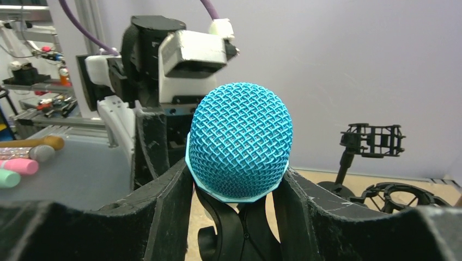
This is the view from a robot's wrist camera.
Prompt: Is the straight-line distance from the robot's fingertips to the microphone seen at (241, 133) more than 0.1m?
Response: No.

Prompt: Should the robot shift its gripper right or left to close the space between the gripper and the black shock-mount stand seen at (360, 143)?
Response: right

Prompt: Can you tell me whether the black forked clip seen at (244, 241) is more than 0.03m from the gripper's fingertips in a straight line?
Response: Yes.

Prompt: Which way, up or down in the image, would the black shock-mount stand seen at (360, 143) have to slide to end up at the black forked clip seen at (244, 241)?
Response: down

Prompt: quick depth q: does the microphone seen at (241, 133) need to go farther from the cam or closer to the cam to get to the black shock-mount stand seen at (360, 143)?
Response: farther

